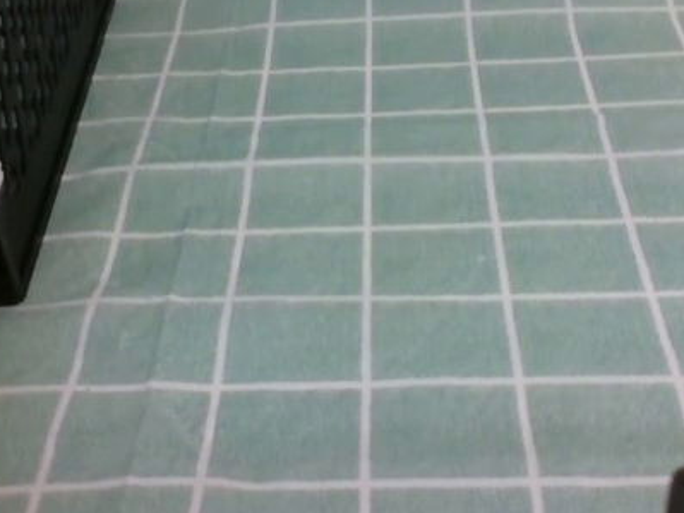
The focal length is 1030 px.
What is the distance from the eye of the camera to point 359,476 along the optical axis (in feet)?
0.958

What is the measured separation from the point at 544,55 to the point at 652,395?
19.5cm

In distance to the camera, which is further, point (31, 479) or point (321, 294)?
point (321, 294)

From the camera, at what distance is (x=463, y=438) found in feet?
0.987

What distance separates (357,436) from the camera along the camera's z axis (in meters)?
0.302

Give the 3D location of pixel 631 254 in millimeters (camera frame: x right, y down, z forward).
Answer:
(99, -1, 357)

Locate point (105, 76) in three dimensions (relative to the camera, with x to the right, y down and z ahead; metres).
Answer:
(-0.106, -0.081, 0.462)

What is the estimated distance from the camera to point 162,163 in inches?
16.12

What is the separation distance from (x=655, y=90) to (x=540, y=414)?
0.184 m

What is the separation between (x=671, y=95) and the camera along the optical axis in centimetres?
42.9

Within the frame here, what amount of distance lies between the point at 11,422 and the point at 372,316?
11.7 cm

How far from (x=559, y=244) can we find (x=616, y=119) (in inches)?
3.24

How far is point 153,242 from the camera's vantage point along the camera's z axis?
0.373 metres

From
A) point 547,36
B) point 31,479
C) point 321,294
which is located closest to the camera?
point 31,479

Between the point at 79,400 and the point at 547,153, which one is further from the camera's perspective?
the point at 547,153

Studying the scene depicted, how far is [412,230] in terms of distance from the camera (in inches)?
14.64

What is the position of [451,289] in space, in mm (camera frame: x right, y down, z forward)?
(37, 11, 348)

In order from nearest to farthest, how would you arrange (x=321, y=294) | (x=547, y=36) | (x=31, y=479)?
1. (x=31, y=479)
2. (x=321, y=294)
3. (x=547, y=36)

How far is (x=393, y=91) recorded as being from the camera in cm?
44.1

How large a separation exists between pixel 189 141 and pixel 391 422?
0.554ft

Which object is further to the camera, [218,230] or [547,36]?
[547,36]

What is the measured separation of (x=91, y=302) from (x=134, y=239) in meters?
0.035

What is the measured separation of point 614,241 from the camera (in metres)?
0.362
